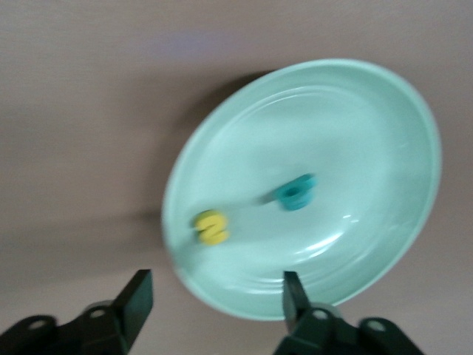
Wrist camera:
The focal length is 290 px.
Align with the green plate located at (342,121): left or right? Right, judging by the image.
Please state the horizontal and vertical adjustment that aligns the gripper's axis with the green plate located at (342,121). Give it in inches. Shift 3 inches to the right and 4 inches up.
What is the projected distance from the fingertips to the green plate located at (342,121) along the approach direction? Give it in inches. Estimated 2 inches.
